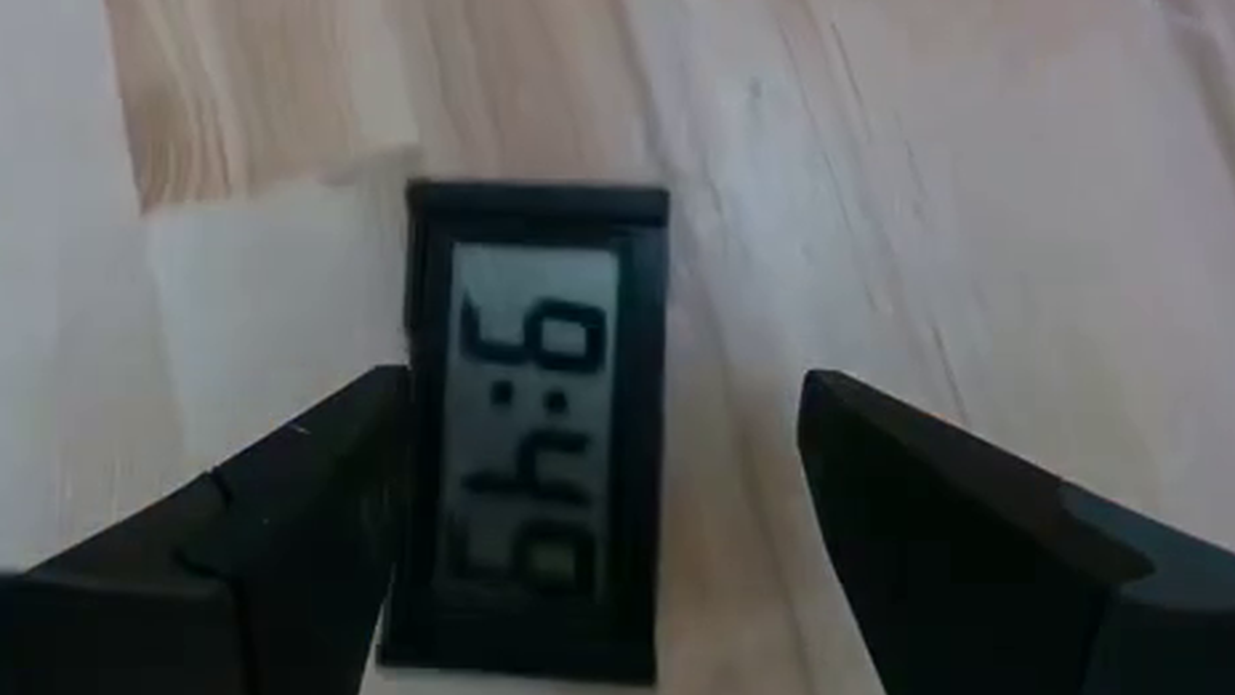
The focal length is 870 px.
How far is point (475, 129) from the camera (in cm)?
13.0
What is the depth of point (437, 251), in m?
0.114
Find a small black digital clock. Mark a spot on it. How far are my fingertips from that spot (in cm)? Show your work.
Where the fingertips would meet: pixel (609, 408), depth ≈ 10.9 cm
Small black digital clock: pixel (536, 422), depth ≈ 10.9 cm
Ahead = object depth - fingertip depth = 10.9 - 10.9 = 0.0 cm
Right of the fingertips ≈ -0.9 cm
Down from the fingertips ≈ 0.2 cm
Distance = sqrt(ahead^2 + right^2 + down^2) = sqrt(0.0^2 + (-0.9)^2 + 0.2^2) = 0.9 cm
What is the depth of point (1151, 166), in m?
0.125
